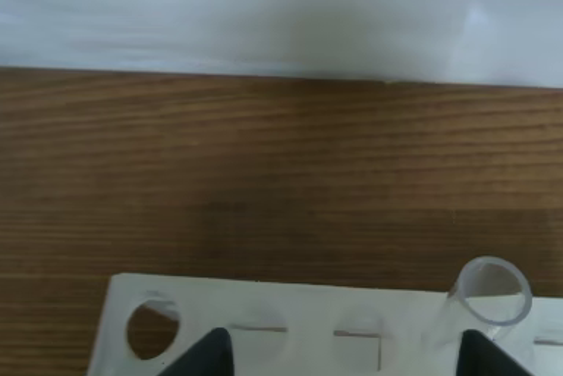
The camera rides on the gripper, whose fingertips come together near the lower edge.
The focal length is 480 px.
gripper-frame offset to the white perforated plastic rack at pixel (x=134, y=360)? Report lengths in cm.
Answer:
6.0 cm left, then 3.0 cm down, then 2.5 cm forward
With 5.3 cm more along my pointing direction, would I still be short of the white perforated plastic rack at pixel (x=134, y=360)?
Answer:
no
